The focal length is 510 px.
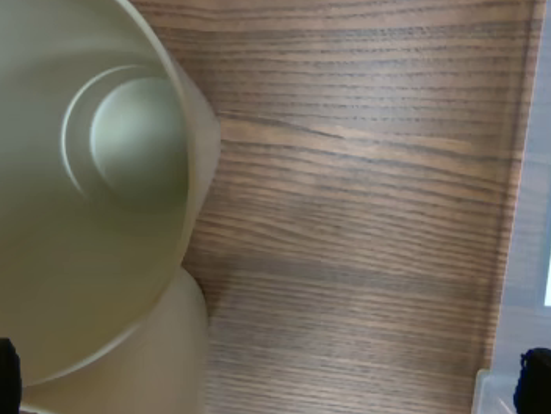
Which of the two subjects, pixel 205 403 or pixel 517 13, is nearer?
pixel 517 13

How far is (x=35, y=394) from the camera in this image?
10.9 cm

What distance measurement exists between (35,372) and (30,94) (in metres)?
0.127

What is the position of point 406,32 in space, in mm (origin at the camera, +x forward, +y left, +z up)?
(253, -66, 88)

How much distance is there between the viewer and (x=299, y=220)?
26.8cm

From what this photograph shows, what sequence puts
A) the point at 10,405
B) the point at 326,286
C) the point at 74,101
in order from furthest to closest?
1. the point at 326,286
2. the point at 74,101
3. the point at 10,405

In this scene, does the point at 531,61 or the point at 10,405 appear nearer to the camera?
the point at 10,405

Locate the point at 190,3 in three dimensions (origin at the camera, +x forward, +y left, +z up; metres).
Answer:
(0.251, 0.043, 0.102)

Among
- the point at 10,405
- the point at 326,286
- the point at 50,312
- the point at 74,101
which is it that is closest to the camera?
the point at 10,405

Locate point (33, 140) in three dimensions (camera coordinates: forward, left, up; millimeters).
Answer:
(213, 103, 28)

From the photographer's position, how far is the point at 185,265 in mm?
273

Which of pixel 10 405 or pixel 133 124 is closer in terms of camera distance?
pixel 10 405

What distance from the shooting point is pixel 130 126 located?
0.261 meters

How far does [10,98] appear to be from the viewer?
0.605 ft

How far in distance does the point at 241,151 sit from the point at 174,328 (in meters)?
0.104

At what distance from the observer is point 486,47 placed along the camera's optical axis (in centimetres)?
25.3

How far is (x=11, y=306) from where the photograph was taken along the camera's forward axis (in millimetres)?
139

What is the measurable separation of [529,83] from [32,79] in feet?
0.760

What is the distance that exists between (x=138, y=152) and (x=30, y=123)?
6.2cm

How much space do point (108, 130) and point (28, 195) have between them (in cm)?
7.2

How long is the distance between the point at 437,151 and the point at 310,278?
94mm

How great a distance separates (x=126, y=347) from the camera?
144 millimetres

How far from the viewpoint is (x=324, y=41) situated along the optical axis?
0.254 metres
